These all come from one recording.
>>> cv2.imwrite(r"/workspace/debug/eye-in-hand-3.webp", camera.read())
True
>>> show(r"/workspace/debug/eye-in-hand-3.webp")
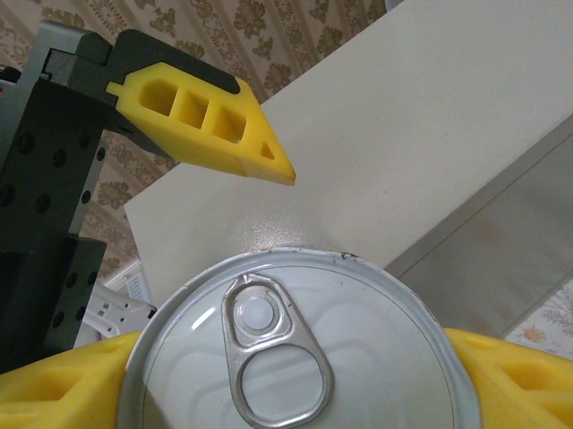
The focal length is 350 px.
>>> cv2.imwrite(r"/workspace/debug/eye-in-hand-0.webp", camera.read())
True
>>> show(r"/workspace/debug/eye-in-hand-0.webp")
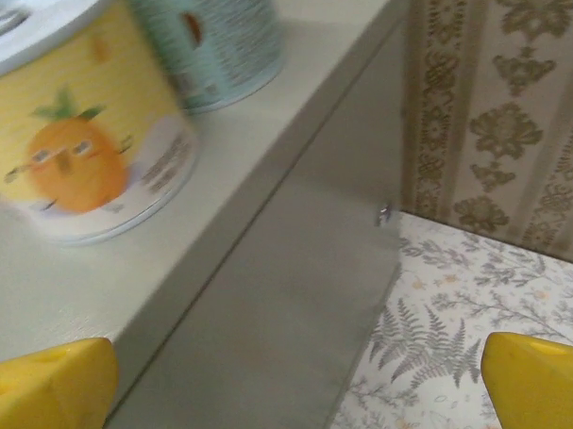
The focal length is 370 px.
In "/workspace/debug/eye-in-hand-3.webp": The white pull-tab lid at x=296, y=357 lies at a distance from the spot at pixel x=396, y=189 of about 6 inches.
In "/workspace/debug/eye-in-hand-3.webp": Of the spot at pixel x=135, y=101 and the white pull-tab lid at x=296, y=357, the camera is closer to the white pull-tab lid at x=296, y=357.
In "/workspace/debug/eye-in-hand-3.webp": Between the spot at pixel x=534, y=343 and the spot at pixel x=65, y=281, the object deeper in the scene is the spot at pixel x=534, y=343.
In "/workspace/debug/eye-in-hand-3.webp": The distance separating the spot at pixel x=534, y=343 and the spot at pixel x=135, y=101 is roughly 20 inches.
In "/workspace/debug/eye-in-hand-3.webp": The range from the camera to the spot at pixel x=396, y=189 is 8 inches.
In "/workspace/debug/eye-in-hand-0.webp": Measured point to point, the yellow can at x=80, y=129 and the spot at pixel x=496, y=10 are 13 inches apart.
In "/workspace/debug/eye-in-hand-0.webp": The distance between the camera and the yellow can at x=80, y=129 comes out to 4 inches.
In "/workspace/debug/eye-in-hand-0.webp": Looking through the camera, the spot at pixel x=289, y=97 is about 6 inches away.
